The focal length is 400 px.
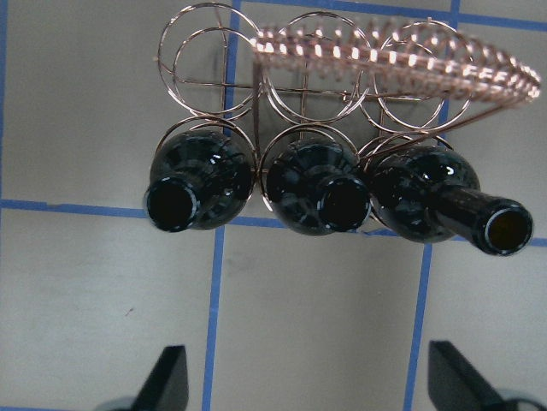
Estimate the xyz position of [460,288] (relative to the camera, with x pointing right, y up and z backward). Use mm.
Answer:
(210, -98, -456)

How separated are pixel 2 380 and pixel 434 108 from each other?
57.6 centimetres

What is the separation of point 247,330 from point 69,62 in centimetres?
34.9

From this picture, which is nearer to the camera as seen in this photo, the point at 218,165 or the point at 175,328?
the point at 218,165

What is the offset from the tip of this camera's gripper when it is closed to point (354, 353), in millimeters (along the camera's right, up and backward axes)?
(77, -114, -299)

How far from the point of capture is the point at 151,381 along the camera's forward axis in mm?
118

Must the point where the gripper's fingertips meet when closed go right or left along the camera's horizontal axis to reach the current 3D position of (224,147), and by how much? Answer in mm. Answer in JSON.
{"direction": "left", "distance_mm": 48}

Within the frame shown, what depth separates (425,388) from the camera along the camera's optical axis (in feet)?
1.53

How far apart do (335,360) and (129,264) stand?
259mm

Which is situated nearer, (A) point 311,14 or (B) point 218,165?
(B) point 218,165

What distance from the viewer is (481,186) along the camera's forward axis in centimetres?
44.4

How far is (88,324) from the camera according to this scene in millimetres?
444

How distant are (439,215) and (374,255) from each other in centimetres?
21.2

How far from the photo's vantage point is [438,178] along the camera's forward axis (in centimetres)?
26.7

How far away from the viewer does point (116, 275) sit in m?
0.44

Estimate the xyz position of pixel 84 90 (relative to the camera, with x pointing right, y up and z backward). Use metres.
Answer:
(-0.207, 0.120, -0.419)

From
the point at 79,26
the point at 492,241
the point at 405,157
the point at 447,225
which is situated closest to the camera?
the point at 492,241

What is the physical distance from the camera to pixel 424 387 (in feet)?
1.53

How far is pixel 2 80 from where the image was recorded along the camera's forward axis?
1.360ft

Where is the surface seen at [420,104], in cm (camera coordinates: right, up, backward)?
(15.5, 10.8, -43.1)

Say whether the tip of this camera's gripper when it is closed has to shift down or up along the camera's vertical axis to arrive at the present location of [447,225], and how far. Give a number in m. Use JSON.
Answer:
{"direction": "up", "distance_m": 0.047}

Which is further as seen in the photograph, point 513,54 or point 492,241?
point 513,54

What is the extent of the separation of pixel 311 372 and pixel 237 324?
0.10 m

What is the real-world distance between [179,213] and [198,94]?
0.27 m

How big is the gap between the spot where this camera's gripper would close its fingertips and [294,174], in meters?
0.13

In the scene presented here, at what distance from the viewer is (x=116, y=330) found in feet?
1.46

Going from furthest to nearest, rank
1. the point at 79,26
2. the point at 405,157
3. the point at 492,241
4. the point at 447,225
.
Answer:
the point at 79,26
the point at 405,157
the point at 447,225
the point at 492,241
